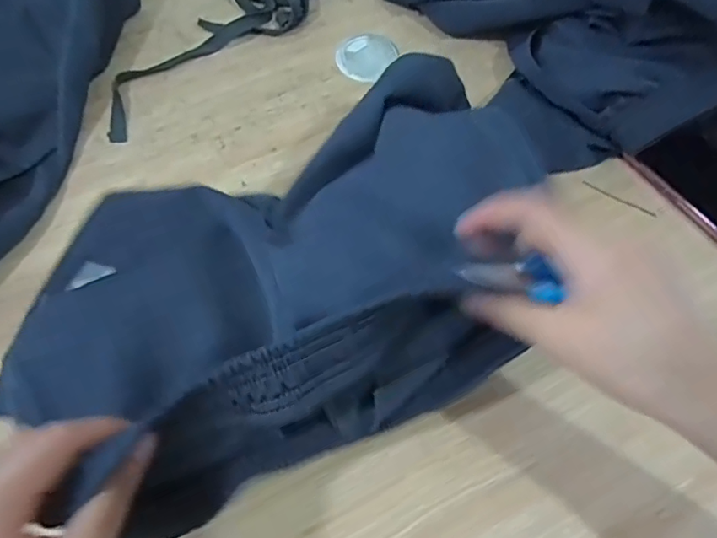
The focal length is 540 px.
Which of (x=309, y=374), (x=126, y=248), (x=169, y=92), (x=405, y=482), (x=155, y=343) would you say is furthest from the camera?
(x=169, y=92)

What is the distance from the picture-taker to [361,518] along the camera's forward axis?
364 mm

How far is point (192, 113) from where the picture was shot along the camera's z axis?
513 mm

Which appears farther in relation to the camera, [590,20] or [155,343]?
[590,20]

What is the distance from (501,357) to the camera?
30.5cm

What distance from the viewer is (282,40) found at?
0.55 metres

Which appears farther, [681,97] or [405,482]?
[681,97]

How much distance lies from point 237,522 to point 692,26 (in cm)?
51.7

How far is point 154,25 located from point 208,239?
29.4cm

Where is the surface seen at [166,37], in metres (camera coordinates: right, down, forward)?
(-0.194, -0.234, 0.548)

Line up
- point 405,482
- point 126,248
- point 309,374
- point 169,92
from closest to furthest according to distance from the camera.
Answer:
1. point 309,374
2. point 405,482
3. point 126,248
4. point 169,92

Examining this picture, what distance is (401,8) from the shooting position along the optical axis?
57.8cm

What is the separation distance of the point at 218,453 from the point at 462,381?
13.8 cm

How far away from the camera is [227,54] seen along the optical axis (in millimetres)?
546

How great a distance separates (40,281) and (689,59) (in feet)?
1.80

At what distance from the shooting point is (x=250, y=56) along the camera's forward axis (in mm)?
546

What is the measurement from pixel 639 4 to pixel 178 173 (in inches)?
16.23

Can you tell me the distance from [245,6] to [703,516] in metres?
0.60

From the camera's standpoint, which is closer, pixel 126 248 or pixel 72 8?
pixel 126 248

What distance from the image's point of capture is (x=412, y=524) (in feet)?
1.18

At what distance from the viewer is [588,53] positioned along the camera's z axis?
1.597ft

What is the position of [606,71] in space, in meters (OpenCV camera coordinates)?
(0.215, -0.172, 0.470)

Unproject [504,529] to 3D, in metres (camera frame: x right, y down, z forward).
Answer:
(0.097, 0.172, 0.358)
